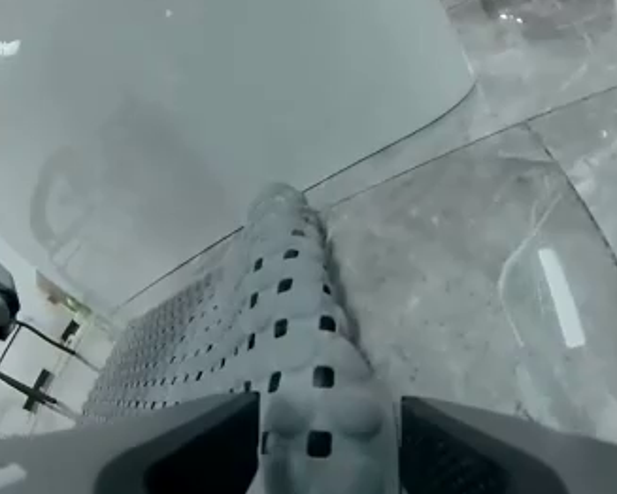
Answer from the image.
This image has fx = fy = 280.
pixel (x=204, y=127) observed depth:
35 cm.
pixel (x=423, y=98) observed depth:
26 cm.
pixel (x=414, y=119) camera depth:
28 cm.
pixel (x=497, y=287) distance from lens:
12 cm.
